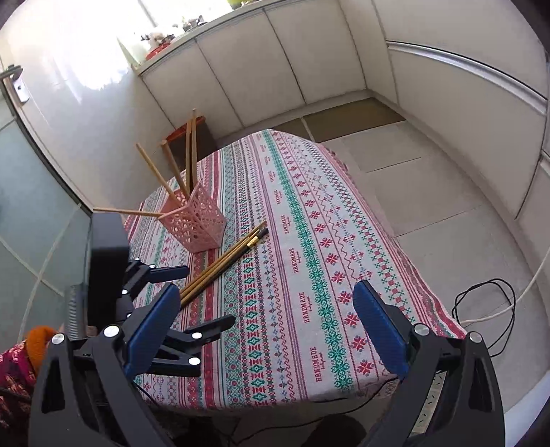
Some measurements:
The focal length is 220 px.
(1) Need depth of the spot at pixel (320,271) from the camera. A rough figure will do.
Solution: The image puts the spot at pixel (320,271) at a depth of 11 in.
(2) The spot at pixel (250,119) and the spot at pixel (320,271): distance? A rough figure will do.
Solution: The distance from the spot at pixel (250,119) to the spot at pixel (320,271) is 48 in.
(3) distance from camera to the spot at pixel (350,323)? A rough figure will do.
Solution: Along the camera's viewing axis, the spot at pixel (350,323) is 8 in out.
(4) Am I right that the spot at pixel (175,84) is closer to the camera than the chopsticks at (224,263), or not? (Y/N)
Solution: N
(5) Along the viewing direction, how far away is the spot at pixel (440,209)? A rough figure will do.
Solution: The image puts the spot at pixel (440,209) at a depth of 21 in.
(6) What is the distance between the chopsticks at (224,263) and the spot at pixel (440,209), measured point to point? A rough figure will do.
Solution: The distance separating the chopsticks at (224,263) and the spot at pixel (440,209) is roughly 24 in.
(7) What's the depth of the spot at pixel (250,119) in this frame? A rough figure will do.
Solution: The camera is separated from the spot at pixel (250,119) by 49 in.
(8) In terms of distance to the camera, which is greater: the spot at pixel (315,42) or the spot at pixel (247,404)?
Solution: Ranking the spot at pixel (315,42) and the spot at pixel (247,404) by depth, the farther comes out as the spot at pixel (315,42).
